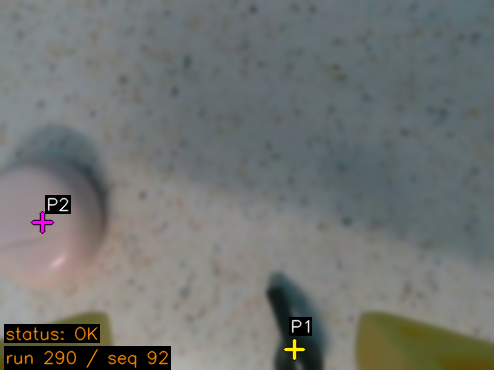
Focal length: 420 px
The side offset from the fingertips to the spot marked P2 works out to 0.067 m left.
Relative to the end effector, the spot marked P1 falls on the right.
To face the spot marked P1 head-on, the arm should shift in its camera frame down.
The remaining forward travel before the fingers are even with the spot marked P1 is 0.025 m.
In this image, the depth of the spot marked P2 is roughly 0.146 m.
